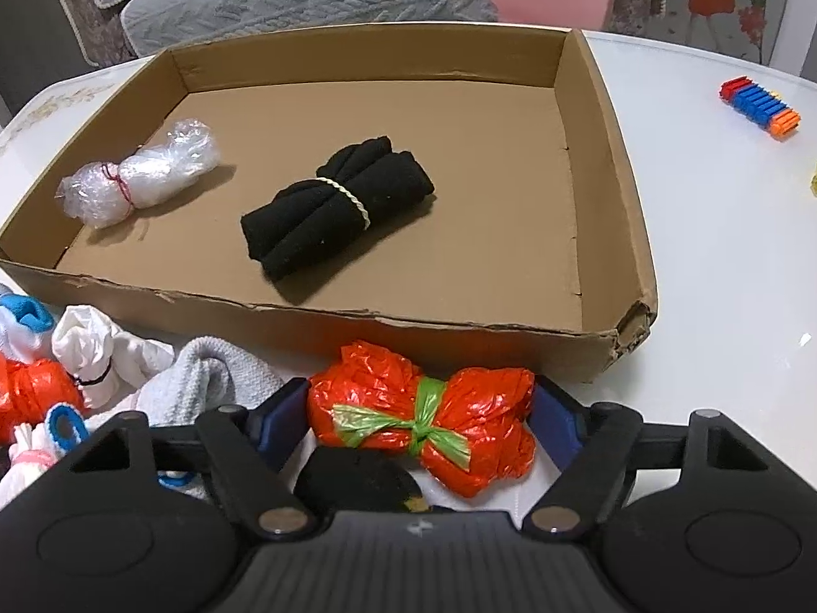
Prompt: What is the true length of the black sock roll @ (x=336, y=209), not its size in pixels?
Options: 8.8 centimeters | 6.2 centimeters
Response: 8.8 centimeters

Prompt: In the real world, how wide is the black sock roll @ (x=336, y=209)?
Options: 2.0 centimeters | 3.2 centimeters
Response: 3.2 centimeters

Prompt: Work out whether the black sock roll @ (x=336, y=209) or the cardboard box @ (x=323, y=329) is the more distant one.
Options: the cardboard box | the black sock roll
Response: the black sock roll

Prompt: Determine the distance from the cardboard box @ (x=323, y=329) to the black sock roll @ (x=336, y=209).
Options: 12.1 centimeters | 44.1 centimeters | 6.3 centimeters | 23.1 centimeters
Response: 6.3 centimeters

